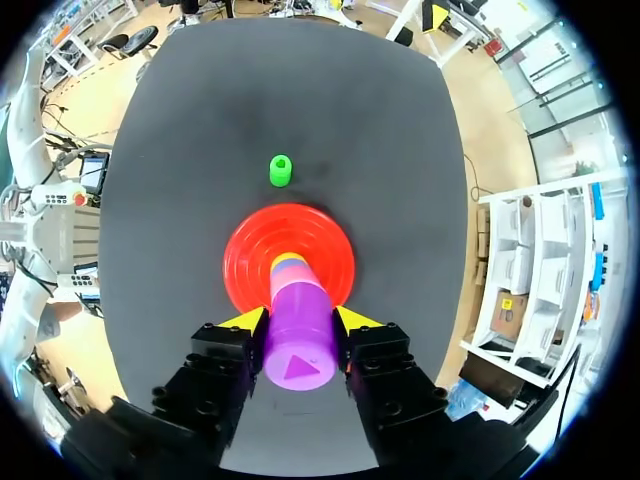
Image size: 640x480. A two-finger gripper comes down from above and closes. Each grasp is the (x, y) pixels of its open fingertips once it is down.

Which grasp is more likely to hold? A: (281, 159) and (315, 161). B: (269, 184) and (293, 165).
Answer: B

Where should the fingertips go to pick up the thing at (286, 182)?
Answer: [[263, 174], [298, 173]]

